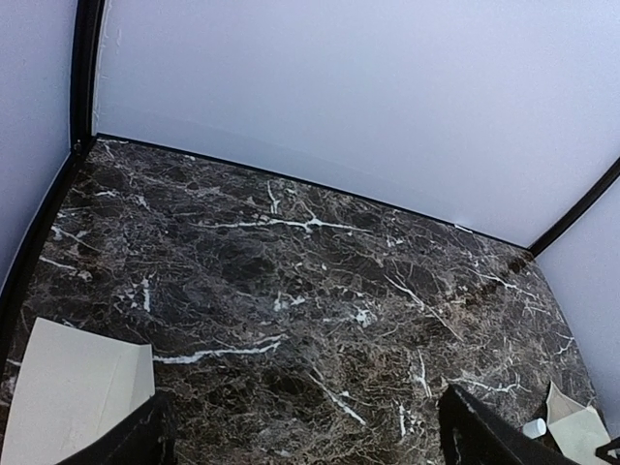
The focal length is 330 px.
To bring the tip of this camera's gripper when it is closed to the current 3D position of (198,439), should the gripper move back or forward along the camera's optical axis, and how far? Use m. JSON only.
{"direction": "forward", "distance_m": 0.154}

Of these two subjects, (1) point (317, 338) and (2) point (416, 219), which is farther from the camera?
(2) point (416, 219)

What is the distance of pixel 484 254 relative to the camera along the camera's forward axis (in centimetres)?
68.1

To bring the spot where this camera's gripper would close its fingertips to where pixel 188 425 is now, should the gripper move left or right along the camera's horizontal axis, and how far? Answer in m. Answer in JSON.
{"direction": "left", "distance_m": 0.103}

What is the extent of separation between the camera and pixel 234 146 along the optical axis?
51.8 cm

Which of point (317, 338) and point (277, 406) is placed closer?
point (277, 406)

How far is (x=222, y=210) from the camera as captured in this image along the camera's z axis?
0.440 metres

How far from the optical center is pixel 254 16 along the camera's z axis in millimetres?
370

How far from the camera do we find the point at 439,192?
649mm

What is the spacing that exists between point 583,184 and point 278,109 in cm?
85.5

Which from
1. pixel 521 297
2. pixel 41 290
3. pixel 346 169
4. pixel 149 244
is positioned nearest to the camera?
pixel 41 290

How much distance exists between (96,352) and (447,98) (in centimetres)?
59.6

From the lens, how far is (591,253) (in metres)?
0.702

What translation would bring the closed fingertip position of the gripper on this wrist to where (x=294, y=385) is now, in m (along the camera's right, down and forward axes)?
(-0.009, 0.103, 0.229)

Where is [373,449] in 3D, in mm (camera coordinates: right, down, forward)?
(77, 233, 301)

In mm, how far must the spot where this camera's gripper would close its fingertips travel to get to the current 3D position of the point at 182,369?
236

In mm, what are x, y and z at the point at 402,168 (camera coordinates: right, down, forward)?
(187, -122, 592)

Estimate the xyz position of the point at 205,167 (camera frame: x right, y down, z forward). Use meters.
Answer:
(-0.145, -0.101, 0.482)

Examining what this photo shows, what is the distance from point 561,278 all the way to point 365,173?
2.386 ft

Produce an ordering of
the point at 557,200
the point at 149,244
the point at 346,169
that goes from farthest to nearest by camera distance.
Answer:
1. the point at 557,200
2. the point at 346,169
3. the point at 149,244

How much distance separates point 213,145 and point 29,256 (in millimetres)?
324

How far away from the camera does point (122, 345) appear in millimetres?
271

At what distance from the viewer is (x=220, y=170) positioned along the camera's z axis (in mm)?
491

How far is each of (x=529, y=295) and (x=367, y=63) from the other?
641 mm

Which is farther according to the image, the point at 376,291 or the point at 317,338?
the point at 376,291

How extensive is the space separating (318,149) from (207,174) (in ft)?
0.615

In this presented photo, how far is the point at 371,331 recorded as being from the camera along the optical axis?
1.341 ft
